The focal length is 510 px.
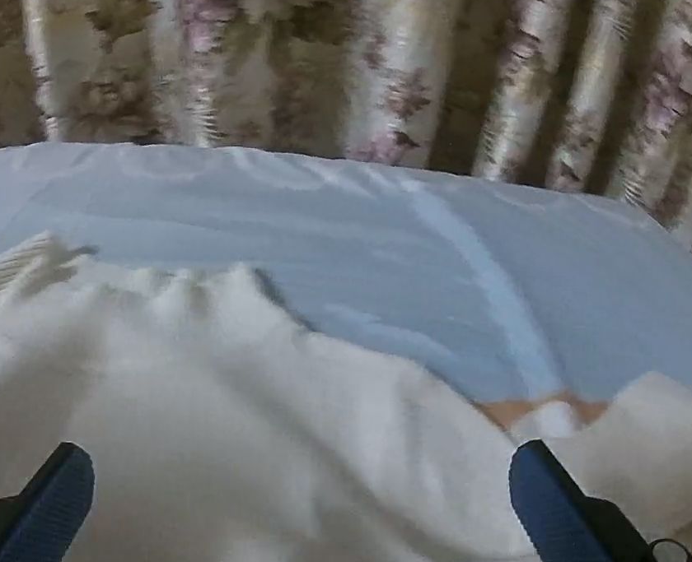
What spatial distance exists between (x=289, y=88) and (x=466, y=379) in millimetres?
462

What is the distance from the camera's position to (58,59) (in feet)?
1.667

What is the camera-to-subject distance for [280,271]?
297mm

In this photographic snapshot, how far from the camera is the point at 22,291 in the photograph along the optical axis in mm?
243

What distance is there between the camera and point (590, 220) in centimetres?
40.0

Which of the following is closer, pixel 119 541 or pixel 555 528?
pixel 555 528

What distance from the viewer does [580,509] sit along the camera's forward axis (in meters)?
0.079

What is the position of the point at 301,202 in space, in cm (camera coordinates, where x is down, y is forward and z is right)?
(-5.6, 35.8, -3.1)

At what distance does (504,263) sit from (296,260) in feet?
0.440

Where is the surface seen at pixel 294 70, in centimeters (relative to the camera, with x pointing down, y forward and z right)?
(-25.7, 58.0, -5.8)

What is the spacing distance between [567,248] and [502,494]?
8.95 inches

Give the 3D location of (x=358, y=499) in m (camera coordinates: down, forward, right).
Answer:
(0.080, 0.176, 0.006)

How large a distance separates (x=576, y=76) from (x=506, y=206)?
0.266m

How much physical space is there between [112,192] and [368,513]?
0.955ft

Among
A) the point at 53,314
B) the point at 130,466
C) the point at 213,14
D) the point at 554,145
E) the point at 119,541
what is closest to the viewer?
the point at 119,541

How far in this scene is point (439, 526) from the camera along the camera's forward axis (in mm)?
173

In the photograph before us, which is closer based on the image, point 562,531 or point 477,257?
point 562,531

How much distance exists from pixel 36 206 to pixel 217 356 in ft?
0.692

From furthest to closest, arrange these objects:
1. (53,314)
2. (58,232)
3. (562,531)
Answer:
(58,232) > (53,314) > (562,531)

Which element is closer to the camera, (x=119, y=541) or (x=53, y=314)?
(x=119, y=541)

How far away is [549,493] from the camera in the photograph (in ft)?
0.292

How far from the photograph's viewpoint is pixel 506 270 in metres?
0.316

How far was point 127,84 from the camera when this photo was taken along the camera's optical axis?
1.935ft
